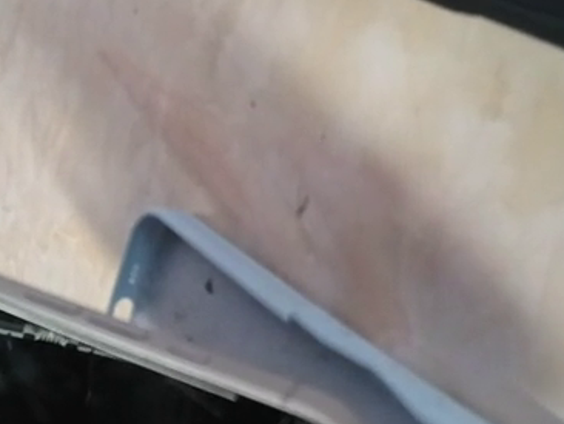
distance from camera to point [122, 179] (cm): 25.7
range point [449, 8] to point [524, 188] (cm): 3.6
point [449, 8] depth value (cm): 14.0
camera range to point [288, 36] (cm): 19.2
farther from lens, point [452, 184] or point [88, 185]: point [88, 185]
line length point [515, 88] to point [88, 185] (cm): 18.2
